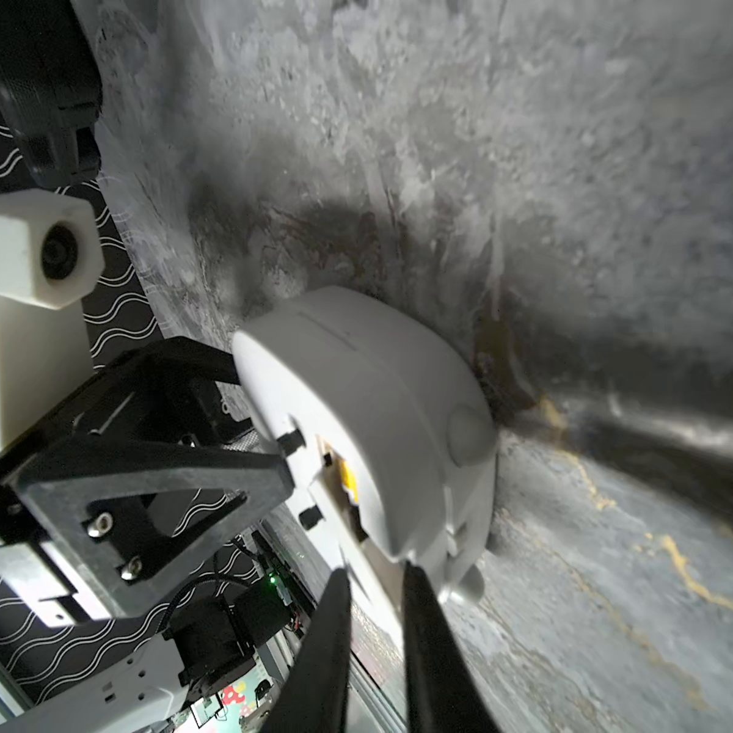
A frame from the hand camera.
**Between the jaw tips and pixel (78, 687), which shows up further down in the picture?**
pixel (78, 687)

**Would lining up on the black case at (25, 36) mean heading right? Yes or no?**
no

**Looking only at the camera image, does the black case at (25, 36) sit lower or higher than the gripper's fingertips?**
higher

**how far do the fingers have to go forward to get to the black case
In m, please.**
0.279 m

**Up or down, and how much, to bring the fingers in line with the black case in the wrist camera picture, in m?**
up: 0.148 m

